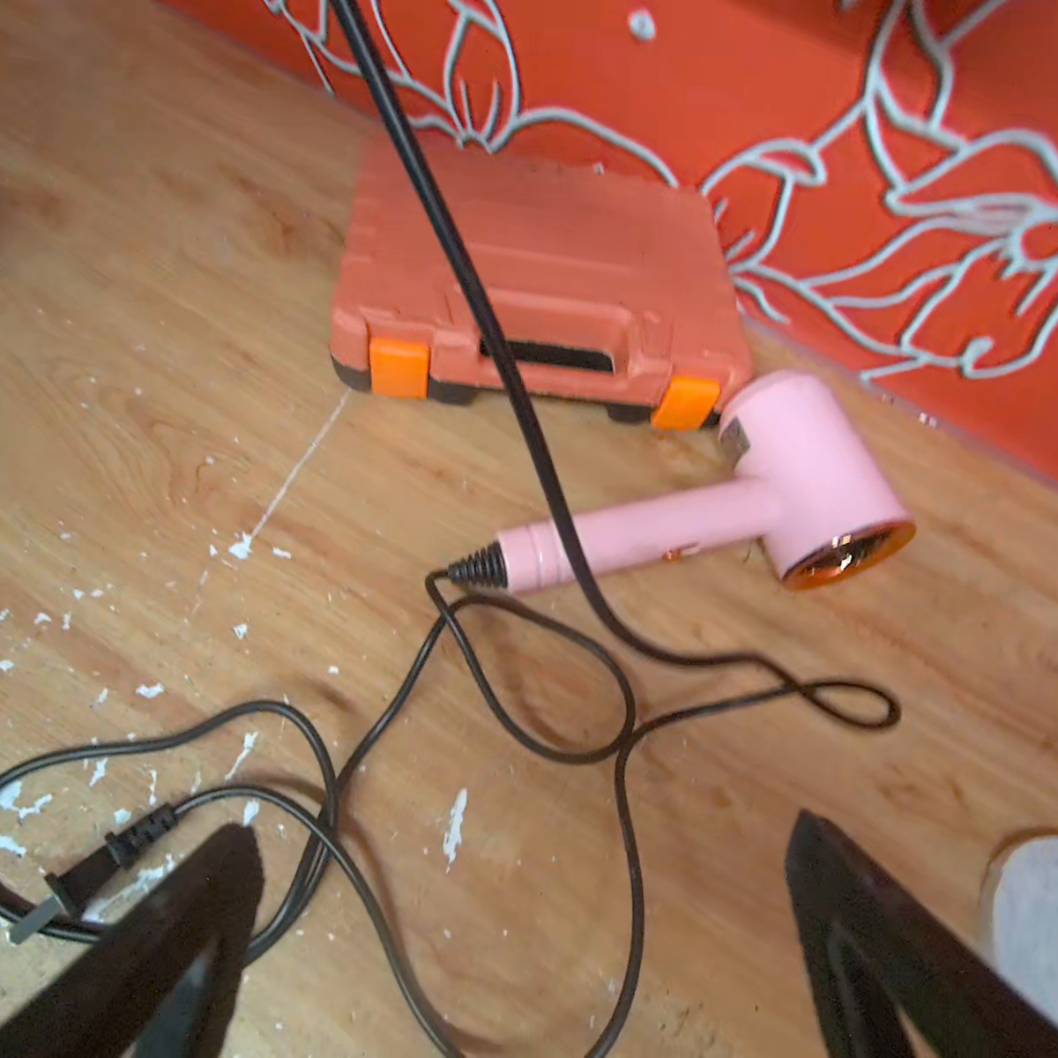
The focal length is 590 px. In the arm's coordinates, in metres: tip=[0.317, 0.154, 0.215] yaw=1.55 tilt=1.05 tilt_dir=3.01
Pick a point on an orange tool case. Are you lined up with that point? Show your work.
Orange tool case: at (594, 251)
Going straight down, the gripper lands at: (441, 902)
Error right in the image ≈ 0.068 m
Error up in the image ≈ 0.354 m
Image right, in the arm's axes = (cos(yaw), sin(yaw)) = (cos(1.55), sin(1.55)) = (0.021, 1.000)
Image up, in the arm's axes = (-sin(yaw), cos(yaw)) = (-1.000, 0.021)
Move = error right × image right + error up × image up = 0.068 × (0.021, 1.000) + 0.354 × (-1.000, 0.021) = (-0.353, 0.075) m
New position = tip + move = (0.317, 0.154) + (-0.353, 0.075) = (-0.036, 0.229) m
Length of the move = √((-0.353)² + 0.075²) = 0.361 m
Lined up (within 0.02 m)? 0.361 ≥ 0.02, so no
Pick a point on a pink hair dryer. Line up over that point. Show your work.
Pink hair dryer: at (806, 497)
Going straight down, the gripper lands at: (441, 902)
Error right in the image ≈ 0.184 m
Error up in the image ≈ 0.184 m
Image right, in the arm's axes = (cos(yaw), sin(yaw)) = (cos(1.55), sin(1.55)) = (0.021, 1.000)
Image up, in the arm's axes = (-sin(yaw), cos(yaw)) = (-1.000, 0.021)
Move = error right × image right + error up × image up = 0.184 × (0.021, 1.000) + 0.184 × (-1.000, 0.021) = (-0.180, 0.188) m
New position = tip + move = (0.317, 0.154) + (-0.180, 0.188) = (0.137, 0.342) m
Length of the move = √((-0.180)² + 0.188²) = 0.260 m
Lined up before the move (within 0.02 m)? 0.260 ≥ 0.02, so no
